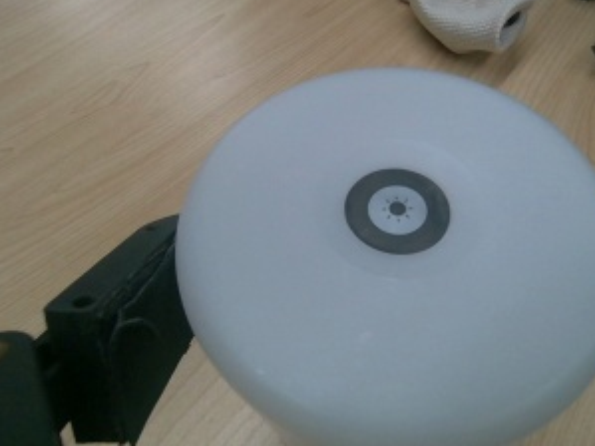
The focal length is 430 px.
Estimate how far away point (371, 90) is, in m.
0.087
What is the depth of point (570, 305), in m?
0.064
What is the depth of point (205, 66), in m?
0.290
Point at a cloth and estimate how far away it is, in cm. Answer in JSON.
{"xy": [470, 4], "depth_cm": 28.2}
